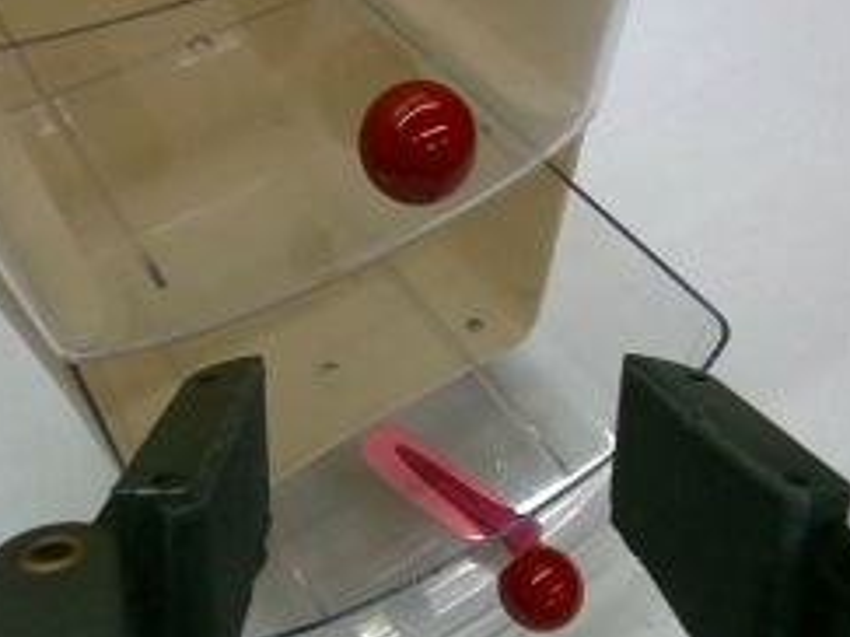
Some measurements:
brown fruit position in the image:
Not visible
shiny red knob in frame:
Yes
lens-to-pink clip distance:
0.231 m
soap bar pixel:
Not visible
